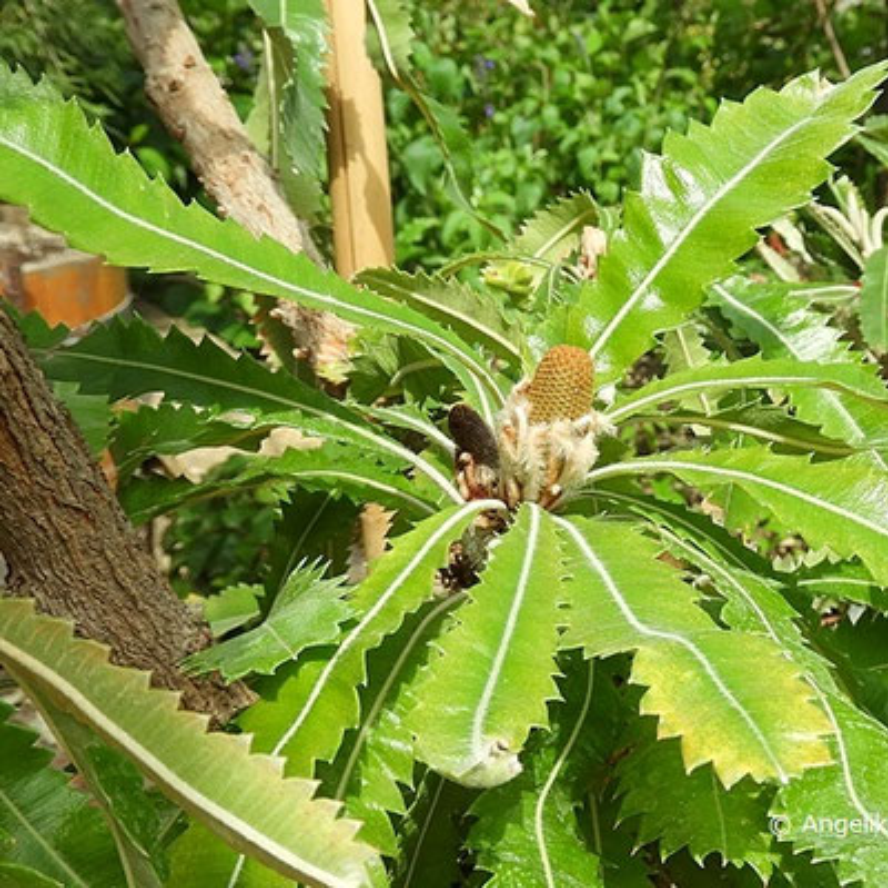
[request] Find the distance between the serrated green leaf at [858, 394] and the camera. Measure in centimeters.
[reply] Roughly 88.4 centimeters.
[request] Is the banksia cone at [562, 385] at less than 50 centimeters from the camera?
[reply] no
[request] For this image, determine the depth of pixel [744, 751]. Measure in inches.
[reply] I'd say 27.4 inches.
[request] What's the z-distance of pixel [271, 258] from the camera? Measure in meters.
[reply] Its depth is about 0.898 meters.
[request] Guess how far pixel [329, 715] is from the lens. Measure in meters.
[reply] It's 0.773 meters away.
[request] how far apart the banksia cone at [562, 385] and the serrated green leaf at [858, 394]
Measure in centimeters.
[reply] Roughly 14.4 centimeters in a straight line.
